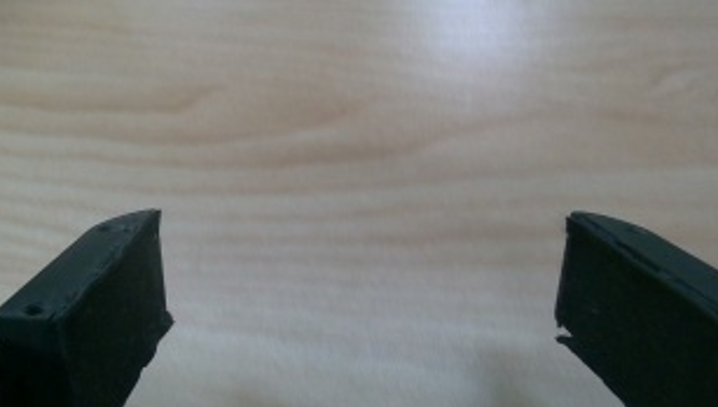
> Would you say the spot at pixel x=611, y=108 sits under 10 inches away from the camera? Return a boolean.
true
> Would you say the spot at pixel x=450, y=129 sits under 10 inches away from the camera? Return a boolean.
true
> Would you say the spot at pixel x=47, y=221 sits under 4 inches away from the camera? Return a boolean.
false
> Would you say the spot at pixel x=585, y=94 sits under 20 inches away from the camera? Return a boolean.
true
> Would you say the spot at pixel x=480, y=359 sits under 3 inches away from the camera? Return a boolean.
false
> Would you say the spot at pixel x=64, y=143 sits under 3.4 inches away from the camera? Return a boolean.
false
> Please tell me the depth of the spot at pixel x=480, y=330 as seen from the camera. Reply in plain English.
The spot at pixel x=480, y=330 appears at a camera distance of 5.1 inches.
